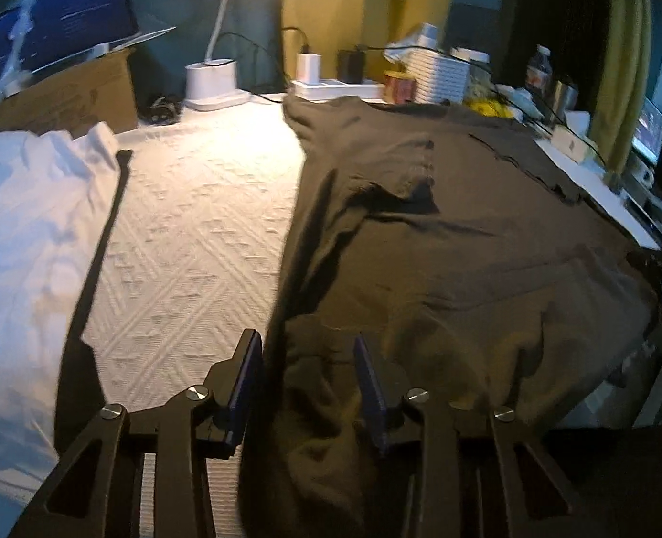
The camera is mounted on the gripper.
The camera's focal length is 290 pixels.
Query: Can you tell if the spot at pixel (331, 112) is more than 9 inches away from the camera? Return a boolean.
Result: true
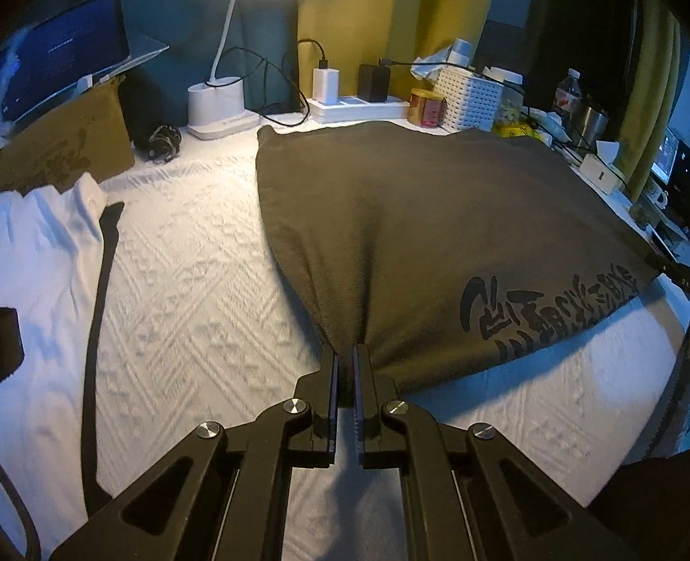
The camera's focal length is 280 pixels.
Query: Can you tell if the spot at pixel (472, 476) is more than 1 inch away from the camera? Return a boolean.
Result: true
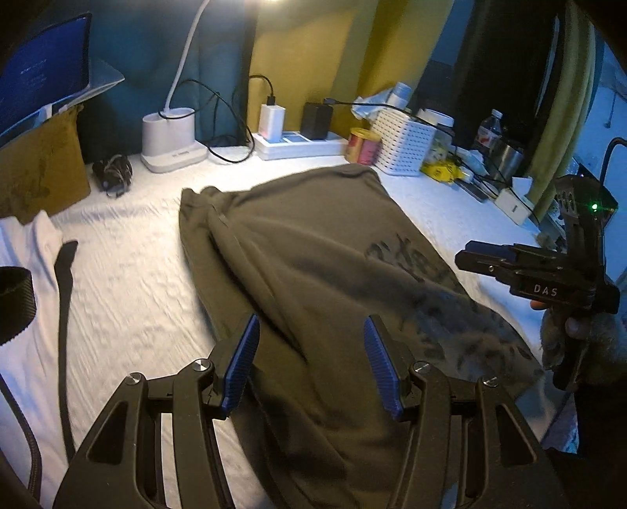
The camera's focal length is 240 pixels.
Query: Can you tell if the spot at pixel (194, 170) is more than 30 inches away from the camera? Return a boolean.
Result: false
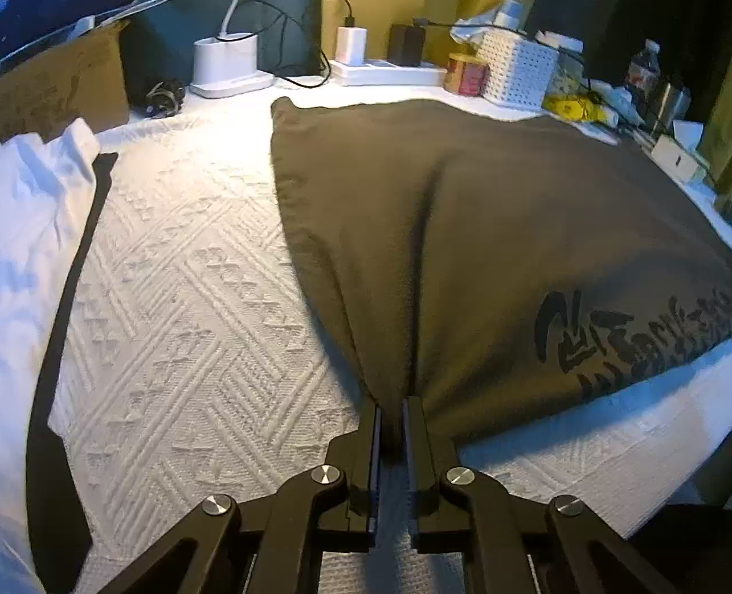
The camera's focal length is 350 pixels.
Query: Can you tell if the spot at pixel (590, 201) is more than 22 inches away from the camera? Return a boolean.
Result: false
